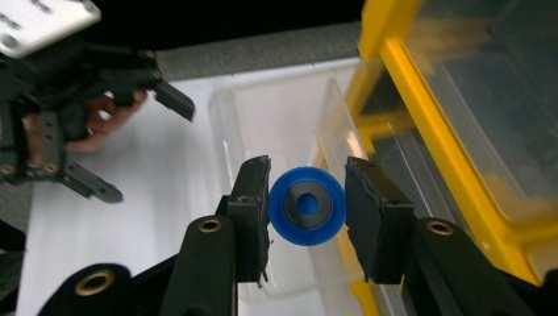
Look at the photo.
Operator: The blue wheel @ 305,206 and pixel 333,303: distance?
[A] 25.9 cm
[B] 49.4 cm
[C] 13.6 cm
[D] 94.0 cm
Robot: A
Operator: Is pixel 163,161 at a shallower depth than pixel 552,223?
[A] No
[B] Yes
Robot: A
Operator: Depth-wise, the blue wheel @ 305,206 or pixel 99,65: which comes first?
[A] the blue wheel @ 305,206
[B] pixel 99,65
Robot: A
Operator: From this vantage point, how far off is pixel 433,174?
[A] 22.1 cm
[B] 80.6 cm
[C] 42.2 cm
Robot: A
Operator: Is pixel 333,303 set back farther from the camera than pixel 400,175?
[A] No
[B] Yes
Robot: B
